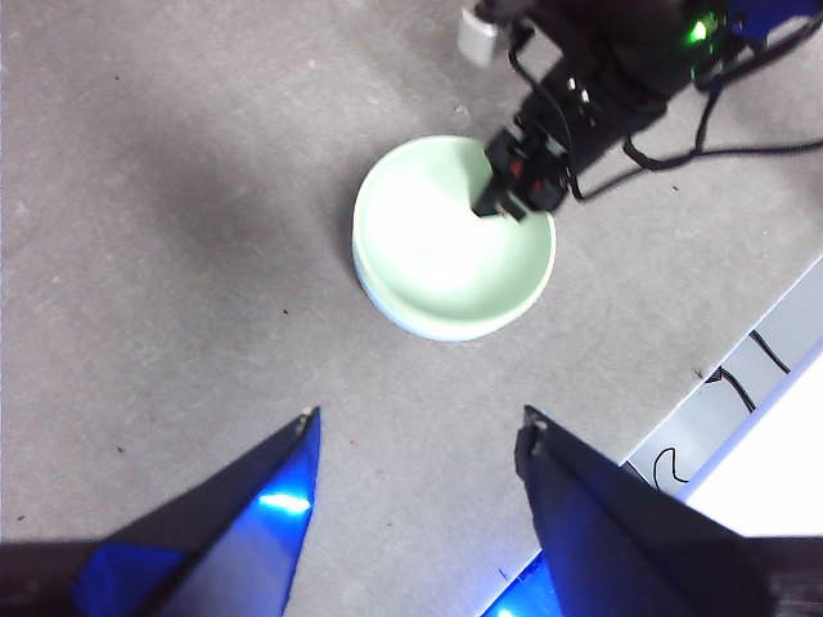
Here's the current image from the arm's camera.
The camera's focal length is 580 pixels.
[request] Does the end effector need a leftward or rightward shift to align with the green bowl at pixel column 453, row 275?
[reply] right
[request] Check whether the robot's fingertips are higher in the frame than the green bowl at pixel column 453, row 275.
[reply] no
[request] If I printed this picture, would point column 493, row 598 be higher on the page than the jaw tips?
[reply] no
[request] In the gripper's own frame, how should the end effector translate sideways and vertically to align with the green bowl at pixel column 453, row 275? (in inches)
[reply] right by 0.9, down by 2.4
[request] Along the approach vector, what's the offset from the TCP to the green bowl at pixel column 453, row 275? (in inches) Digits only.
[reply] 12.6
